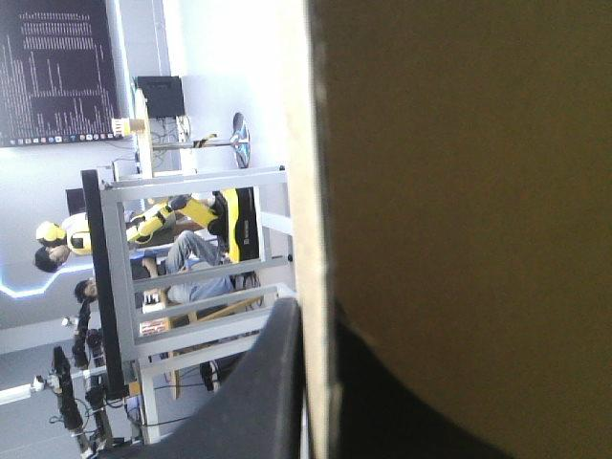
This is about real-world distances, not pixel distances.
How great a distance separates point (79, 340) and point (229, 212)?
1.51 metres

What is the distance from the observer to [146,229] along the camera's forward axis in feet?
11.07

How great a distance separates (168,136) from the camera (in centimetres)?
485.2

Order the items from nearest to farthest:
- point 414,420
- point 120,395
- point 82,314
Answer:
1. point 414,420
2. point 120,395
3. point 82,314

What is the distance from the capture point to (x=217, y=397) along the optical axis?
2.96 inches

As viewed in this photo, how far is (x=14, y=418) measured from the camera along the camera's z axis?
3.49m

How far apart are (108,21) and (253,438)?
553.4 centimetres

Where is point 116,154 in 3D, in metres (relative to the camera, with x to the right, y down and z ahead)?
(-1.950, -0.541, 4.984)

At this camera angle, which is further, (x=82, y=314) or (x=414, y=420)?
(x=82, y=314)

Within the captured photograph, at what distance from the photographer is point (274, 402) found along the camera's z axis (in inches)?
2.86

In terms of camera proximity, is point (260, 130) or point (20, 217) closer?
point (260, 130)

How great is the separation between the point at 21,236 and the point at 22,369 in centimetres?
128.5

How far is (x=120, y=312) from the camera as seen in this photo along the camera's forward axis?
5.690ft

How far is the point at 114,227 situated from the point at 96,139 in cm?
359.2

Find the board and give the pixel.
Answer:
[459, 191]

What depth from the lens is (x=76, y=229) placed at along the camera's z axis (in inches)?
132.40

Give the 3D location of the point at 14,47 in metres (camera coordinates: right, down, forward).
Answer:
(-2.754, -1.523, 4.580)

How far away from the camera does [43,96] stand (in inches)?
185.23
